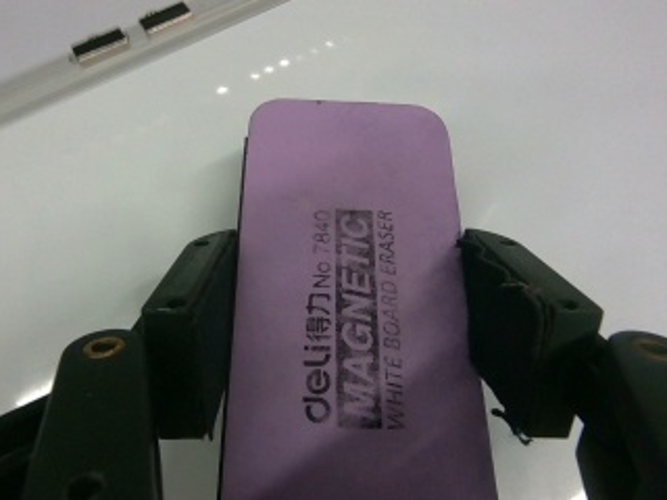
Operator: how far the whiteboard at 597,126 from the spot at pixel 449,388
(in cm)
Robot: 12.1
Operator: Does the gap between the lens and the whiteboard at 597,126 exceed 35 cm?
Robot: Nope
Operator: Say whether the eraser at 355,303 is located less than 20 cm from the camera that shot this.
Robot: Yep
